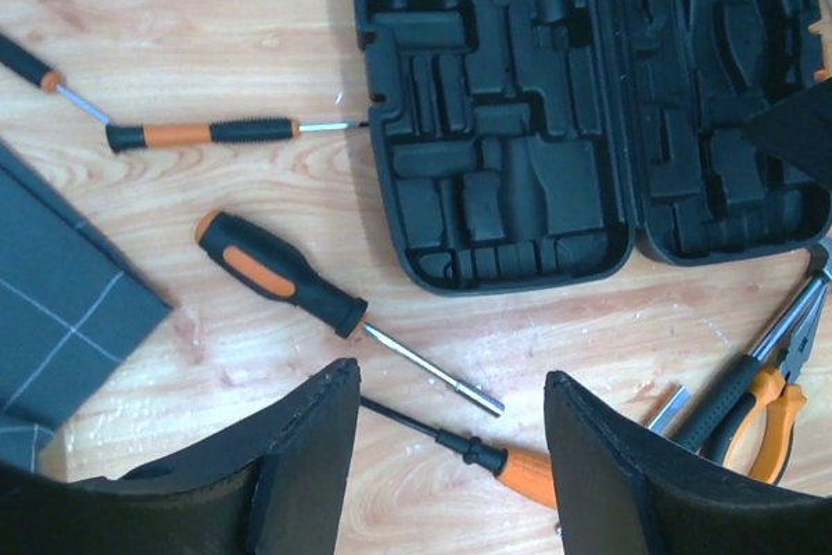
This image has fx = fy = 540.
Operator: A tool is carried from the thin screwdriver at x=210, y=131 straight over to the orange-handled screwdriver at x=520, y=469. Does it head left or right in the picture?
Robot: right
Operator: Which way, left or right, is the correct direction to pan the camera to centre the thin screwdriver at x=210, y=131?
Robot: left
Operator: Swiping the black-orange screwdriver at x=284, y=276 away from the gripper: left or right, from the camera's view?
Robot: left
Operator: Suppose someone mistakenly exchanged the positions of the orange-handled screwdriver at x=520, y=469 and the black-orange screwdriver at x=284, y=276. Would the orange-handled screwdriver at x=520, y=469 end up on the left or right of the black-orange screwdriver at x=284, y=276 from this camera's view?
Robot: left
